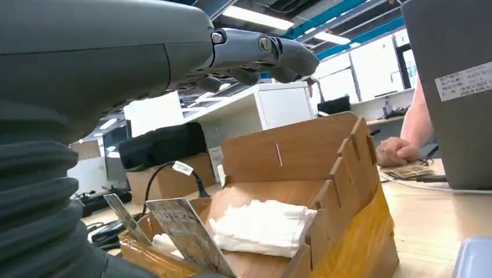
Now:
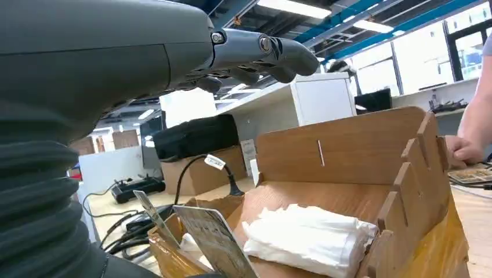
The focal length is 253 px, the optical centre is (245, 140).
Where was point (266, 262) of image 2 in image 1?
[232, 252]
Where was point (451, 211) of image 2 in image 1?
[379, 196]
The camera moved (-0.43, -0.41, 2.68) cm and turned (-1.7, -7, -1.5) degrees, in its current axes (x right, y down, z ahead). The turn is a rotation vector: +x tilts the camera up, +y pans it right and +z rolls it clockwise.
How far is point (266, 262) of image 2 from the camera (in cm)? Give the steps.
Same point in image 1: (232, 252)
Lens distortion: small
With the camera's turn undone = (232, 252) rotated by (1.7, 7, 1.5) degrees = (260, 243)
Disparity in y = 243 - 262 = -19 px
Pixels from centre = 243 - 140 = 103 px
Depth = (focal length · move down - pixels from centre · move ahead) / disparity = (253 · (-0.41) - 103 · 2.68) / (-19) = (-103.73 - 276.04) / (-19) = -379.77 / (-19) = 20.0 cm
